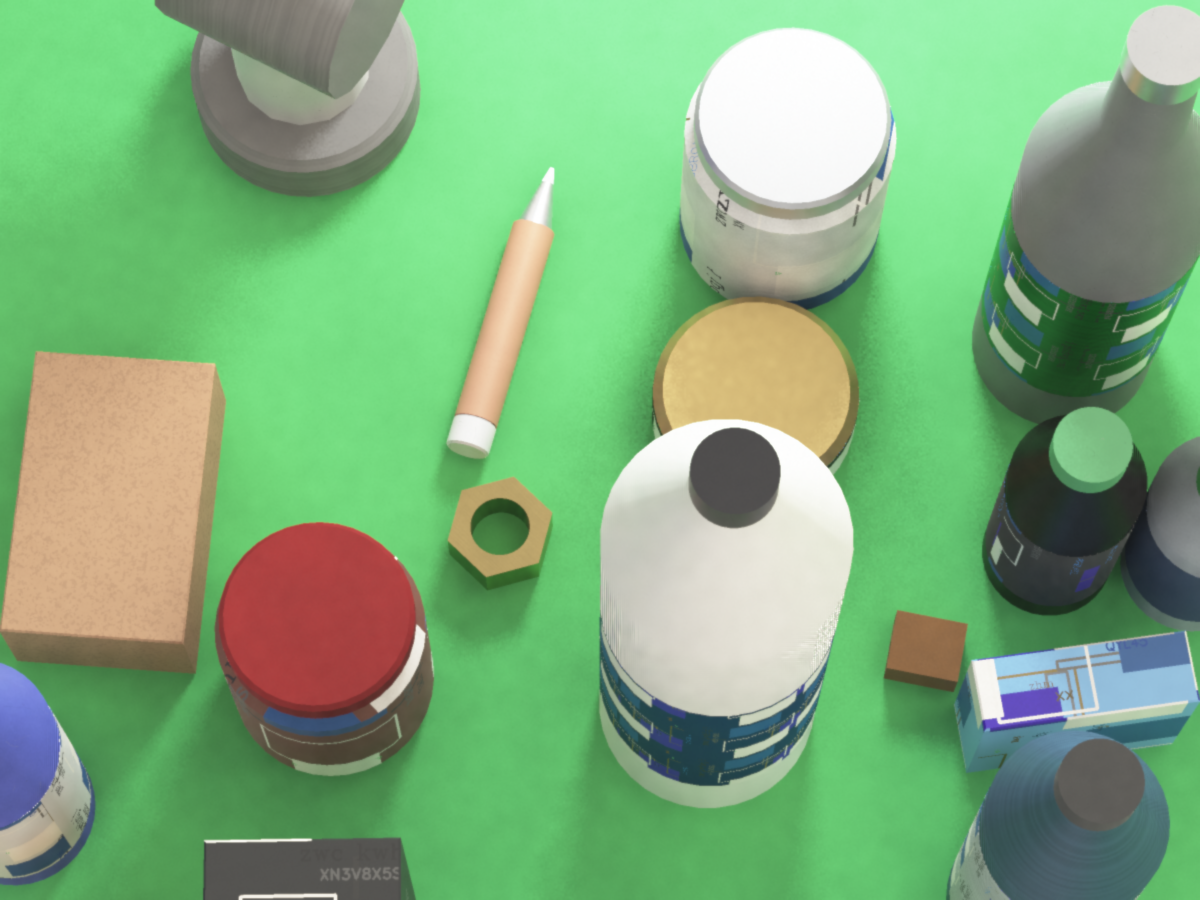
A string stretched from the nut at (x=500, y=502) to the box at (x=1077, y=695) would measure 0.25 meters.
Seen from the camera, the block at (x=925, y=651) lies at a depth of 1.46 meters.
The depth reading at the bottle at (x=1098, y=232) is 1.32 meters.
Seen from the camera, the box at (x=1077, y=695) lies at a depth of 1.39 meters.
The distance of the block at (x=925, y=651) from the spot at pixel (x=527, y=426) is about 0.19 meters.
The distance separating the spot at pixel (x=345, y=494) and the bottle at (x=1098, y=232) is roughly 0.35 meters.
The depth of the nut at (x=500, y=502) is 1.48 meters.
